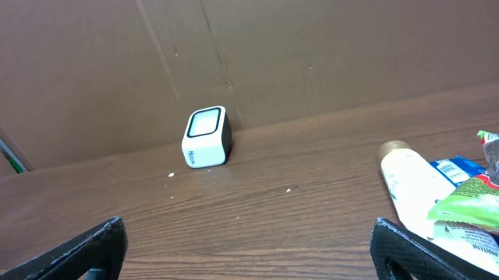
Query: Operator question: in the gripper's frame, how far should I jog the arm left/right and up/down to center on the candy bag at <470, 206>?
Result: Shift 19.2 centimeters to the right and 7.2 centimeters down.
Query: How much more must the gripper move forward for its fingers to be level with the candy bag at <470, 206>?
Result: That'd be 10.2 centimeters.
